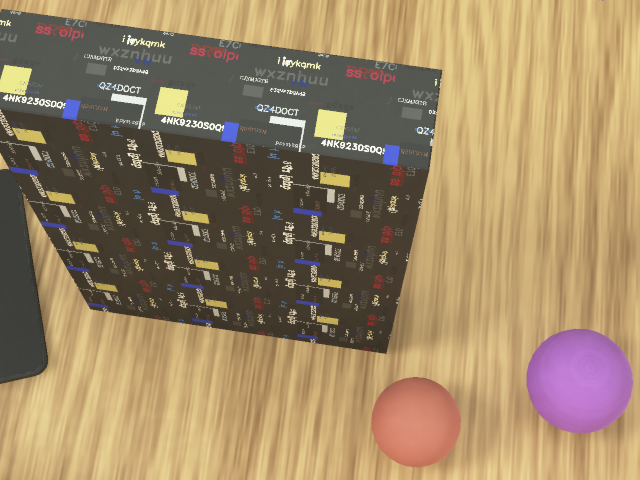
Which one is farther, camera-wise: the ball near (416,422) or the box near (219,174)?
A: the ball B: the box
A: the ball
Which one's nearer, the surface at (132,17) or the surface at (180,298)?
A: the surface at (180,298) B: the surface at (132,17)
A: the surface at (180,298)
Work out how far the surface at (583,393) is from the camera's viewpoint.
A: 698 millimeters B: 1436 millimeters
A: 698 millimeters
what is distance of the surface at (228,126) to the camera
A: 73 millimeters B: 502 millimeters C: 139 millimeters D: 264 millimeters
B: 502 millimeters
